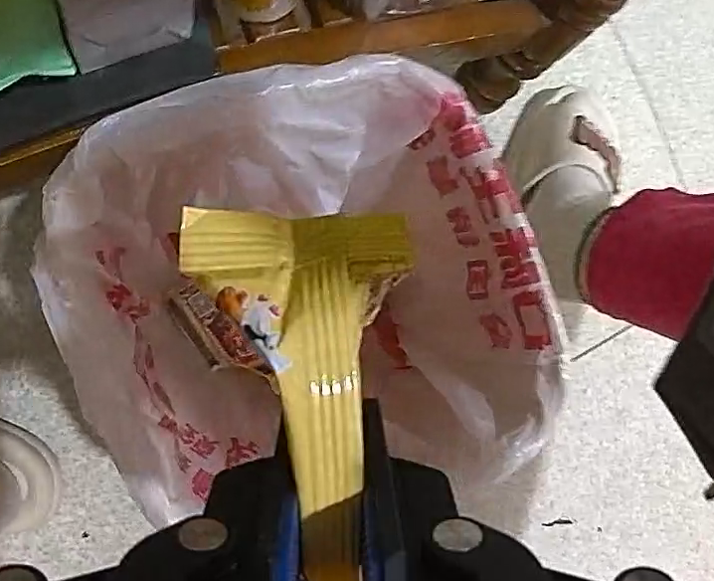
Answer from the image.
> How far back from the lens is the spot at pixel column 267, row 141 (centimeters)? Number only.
30.2
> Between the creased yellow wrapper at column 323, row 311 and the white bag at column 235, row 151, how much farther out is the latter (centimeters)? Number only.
21.3
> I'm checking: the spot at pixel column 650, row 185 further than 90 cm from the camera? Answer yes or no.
No
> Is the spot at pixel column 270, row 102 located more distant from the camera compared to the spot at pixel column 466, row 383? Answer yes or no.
No
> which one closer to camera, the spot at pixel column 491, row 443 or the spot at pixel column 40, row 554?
spot at pixel column 491, row 443
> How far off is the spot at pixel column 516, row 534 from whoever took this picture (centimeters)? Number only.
53.8
